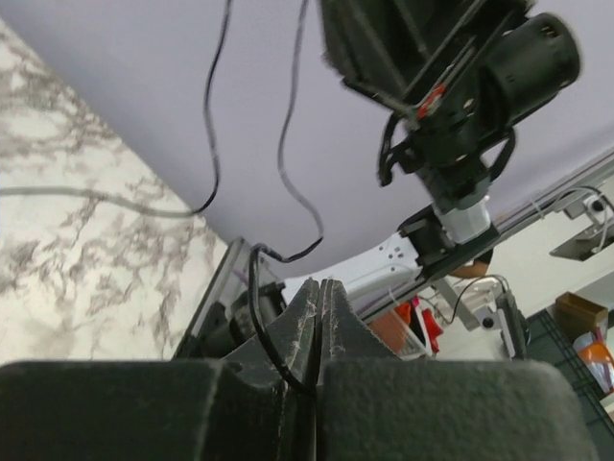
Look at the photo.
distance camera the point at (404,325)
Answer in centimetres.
112.6
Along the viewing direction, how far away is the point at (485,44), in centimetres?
21.4
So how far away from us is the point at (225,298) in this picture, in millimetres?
711
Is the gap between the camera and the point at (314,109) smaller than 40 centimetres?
No
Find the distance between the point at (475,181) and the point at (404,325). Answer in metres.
0.856
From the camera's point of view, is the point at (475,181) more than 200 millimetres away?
Yes
